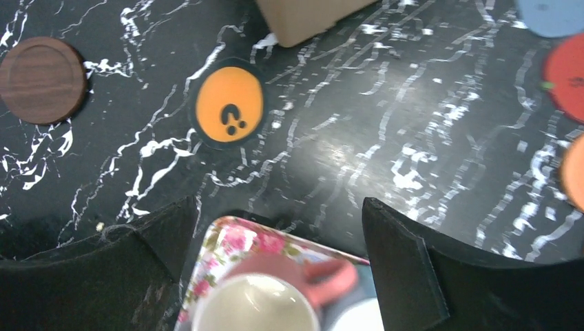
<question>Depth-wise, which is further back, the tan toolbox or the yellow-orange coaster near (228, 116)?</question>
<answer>the yellow-orange coaster</answer>
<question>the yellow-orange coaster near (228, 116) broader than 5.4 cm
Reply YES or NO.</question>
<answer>YES</answer>
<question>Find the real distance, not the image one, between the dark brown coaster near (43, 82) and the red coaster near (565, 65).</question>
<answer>about 51.3 cm</answer>
